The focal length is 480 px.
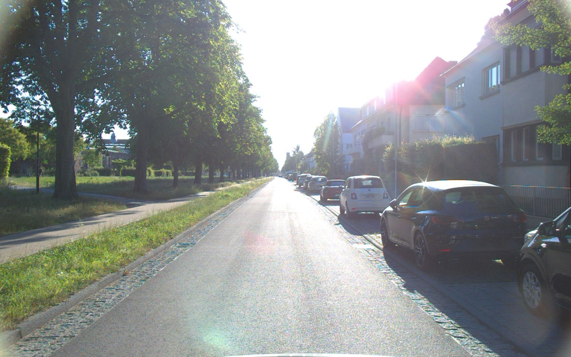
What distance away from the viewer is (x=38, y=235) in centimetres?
1120

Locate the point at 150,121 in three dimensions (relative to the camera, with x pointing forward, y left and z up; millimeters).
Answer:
(28380, 8274, 3022)

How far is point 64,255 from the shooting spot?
772cm

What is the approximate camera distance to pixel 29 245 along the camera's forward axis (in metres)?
9.79

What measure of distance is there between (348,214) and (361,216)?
0.68 m

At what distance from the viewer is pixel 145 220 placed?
14.9m

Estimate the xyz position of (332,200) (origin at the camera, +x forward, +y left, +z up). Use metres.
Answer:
(28.54, -2.54, -1.41)

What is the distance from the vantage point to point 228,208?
22641 millimetres

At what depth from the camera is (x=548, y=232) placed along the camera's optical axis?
4.84 meters

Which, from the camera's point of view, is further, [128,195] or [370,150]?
[370,150]

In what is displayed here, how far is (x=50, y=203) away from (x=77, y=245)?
29.1 feet

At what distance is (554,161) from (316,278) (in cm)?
1220

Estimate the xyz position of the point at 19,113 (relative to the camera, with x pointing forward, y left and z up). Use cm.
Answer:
(2192, 1236, 270)

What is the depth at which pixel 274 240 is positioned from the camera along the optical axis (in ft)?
38.3

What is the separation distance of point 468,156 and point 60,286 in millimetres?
16231

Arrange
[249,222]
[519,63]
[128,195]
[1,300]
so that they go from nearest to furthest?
[1,300], [249,222], [519,63], [128,195]

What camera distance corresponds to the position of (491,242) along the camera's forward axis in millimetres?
7476

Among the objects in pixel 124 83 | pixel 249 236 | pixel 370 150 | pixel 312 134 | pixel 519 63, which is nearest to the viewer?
pixel 249 236

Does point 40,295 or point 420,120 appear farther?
point 420,120

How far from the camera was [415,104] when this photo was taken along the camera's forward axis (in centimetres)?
4057

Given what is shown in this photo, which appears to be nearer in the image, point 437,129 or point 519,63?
point 519,63

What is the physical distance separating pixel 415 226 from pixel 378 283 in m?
1.76

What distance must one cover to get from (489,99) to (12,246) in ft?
65.3
